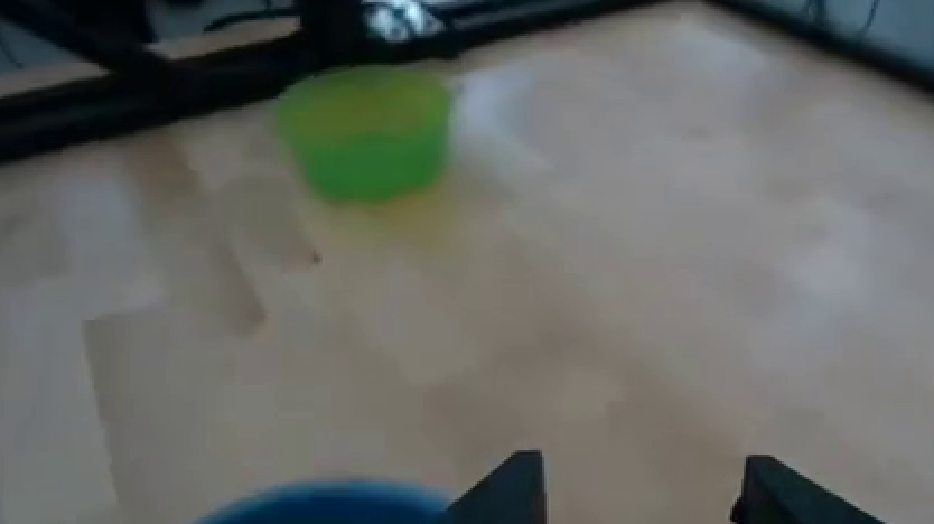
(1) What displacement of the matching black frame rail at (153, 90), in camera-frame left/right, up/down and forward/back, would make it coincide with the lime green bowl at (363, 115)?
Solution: 17.3 cm to the right / 3.0 cm down / 2.9 cm back
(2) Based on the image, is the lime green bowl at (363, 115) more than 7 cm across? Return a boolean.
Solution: true
